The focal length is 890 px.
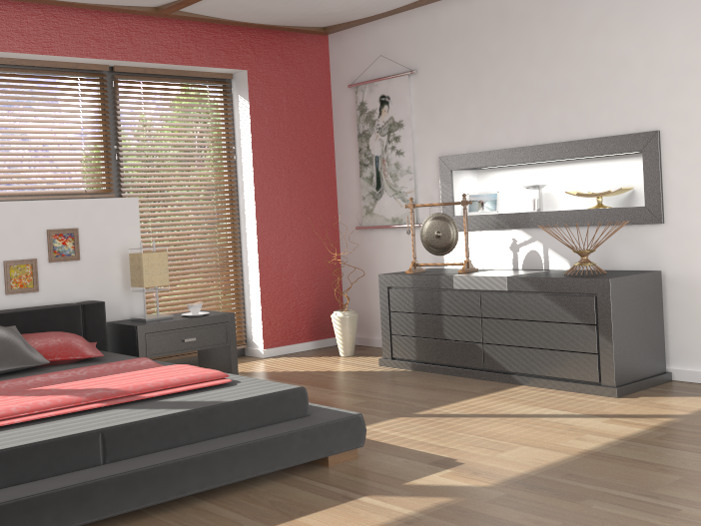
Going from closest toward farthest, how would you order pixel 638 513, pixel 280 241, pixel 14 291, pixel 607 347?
pixel 638 513
pixel 607 347
pixel 14 291
pixel 280 241

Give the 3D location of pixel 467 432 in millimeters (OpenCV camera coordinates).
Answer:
(523, 759, 4025)

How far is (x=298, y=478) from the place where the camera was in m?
3.43

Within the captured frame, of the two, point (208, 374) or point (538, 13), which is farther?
point (538, 13)

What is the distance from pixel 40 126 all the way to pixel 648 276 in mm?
3742

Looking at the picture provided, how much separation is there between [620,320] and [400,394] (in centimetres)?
122

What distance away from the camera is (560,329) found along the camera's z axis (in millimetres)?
4831

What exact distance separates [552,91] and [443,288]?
1.36m

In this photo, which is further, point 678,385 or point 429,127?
point 429,127

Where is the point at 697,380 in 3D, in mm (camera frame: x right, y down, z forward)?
(1850, 628, 4864)

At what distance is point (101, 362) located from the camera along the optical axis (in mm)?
4564

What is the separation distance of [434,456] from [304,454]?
0.56 metres

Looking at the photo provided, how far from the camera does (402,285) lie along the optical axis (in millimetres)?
5687

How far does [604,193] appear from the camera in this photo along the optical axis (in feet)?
17.3

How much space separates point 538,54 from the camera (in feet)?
17.9

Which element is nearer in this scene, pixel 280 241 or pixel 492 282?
pixel 492 282

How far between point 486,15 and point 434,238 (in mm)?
1475

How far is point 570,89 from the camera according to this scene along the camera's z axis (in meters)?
5.31

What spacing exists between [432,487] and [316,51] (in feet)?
14.2

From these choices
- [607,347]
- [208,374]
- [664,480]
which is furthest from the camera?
[607,347]

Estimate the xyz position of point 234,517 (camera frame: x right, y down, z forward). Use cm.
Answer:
(-40, 86, 301)

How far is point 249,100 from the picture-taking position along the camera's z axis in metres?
6.37

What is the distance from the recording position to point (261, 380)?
383cm
